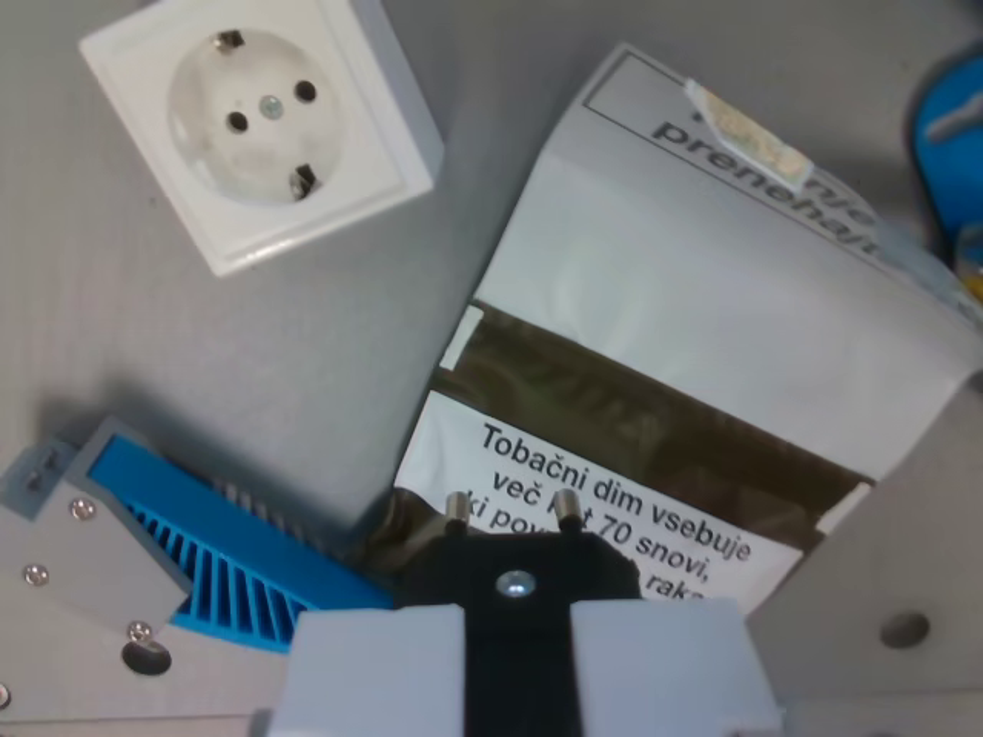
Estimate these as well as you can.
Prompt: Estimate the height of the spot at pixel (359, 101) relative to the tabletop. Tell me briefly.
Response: It's 50 mm up.

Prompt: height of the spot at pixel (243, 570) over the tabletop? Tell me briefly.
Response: It's 34 mm up.

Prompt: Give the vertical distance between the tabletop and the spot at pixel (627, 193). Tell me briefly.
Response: Its height is 16 mm.

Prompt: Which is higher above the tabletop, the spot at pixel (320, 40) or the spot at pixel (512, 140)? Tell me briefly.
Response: The spot at pixel (320, 40) is higher.

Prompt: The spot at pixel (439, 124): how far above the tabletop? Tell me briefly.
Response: Its height is 0 mm.

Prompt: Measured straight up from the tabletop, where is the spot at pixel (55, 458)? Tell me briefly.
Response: Its height is 16 mm.

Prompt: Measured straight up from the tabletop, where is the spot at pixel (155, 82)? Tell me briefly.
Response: Its height is 51 mm.

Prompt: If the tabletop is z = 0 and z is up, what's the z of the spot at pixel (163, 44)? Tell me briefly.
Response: It's 50 mm up.

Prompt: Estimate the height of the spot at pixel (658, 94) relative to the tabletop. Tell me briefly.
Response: Its height is 50 mm.

